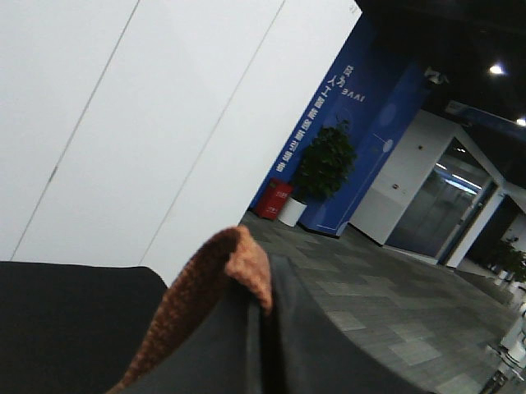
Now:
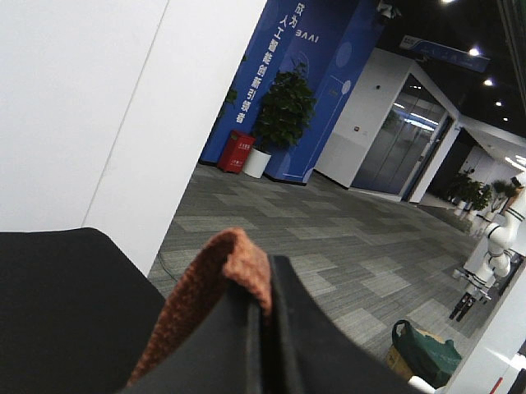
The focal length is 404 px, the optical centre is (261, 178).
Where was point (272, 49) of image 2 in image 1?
[318, 106]
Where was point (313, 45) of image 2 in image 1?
[358, 104]
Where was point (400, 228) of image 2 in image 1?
[435, 293]
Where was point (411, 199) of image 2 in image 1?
[448, 264]
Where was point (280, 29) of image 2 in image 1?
[328, 88]
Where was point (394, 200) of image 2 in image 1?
[430, 263]
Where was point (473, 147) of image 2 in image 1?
[518, 215]
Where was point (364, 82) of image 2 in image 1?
[406, 142]
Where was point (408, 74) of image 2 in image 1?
[453, 137]
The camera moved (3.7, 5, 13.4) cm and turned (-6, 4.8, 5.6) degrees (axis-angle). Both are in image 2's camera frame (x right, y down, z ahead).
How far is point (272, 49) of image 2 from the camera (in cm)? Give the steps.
In image 1: (318, 106)
Lens distortion: small
With the camera's turn undone = (318, 106) rotated by (6, -4.8, -5.6) degrees = (275, 58)
Disparity in y = 58 − 49 = 9 px, too small to triangulate
Depth ≈ 493.9 cm
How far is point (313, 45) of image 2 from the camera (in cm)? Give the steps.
In image 1: (358, 104)
Lens distortion: small
With the camera's turn undone = (358, 104) rotated by (6, -4.8, -5.6) degrees = (315, 53)
Disparity in y = 53 − 45 = 8 px, too small to triangulate
Depth ≈ 529.7 cm
